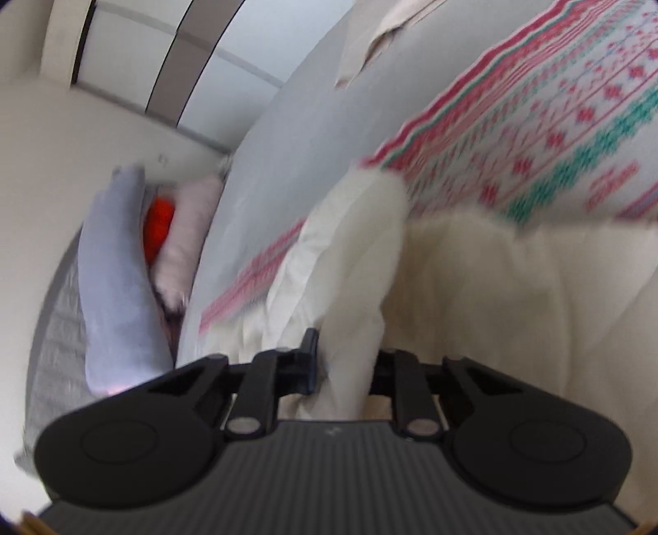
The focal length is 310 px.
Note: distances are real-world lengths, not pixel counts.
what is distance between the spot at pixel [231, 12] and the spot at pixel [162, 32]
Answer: around 0.479 meters
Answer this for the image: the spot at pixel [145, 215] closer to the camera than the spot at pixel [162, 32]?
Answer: yes
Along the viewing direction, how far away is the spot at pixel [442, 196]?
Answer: around 0.197 meters
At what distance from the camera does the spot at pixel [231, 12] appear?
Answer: around 1.212 meters
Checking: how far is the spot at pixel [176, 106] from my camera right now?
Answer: around 1.753 meters
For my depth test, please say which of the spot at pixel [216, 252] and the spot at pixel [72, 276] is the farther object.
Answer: the spot at pixel [72, 276]
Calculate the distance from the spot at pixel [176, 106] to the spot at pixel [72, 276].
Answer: around 1.366 meters
